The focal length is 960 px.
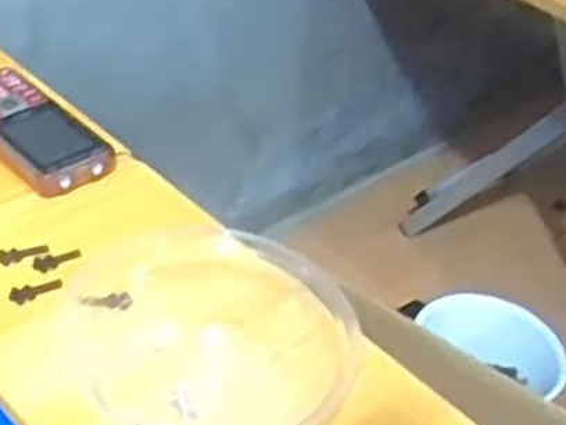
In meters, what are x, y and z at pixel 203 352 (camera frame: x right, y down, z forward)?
(-0.040, 0.069, 0.476)

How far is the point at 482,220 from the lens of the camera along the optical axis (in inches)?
59.52

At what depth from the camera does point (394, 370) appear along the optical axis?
51.2 cm

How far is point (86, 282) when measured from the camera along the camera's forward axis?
0.534 metres

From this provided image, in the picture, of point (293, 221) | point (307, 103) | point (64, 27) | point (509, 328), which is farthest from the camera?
point (293, 221)

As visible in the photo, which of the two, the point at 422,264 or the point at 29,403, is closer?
the point at 29,403

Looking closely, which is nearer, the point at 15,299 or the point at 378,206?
the point at 15,299

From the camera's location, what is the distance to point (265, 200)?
4.503ft

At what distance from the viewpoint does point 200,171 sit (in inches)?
48.62

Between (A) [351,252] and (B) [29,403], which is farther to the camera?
(A) [351,252]

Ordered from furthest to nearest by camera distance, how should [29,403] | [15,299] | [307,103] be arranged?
[307,103] → [15,299] → [29,403]

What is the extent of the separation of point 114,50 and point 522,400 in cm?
53.4

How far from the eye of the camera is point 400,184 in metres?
1.550

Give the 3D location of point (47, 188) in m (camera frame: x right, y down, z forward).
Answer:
(-0.145, -0.015, 0.585)

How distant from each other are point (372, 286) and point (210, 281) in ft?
2.972

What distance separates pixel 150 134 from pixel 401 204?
0.511 metres

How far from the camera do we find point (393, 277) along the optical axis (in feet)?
4.654

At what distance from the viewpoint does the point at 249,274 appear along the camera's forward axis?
0.534m

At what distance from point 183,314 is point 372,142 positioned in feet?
3.297

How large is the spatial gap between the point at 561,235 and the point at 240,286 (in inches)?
43.34

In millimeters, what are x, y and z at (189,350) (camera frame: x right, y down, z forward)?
(-47, 68, 477)

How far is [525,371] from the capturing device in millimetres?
1158

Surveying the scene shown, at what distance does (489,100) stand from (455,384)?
0.647 meters
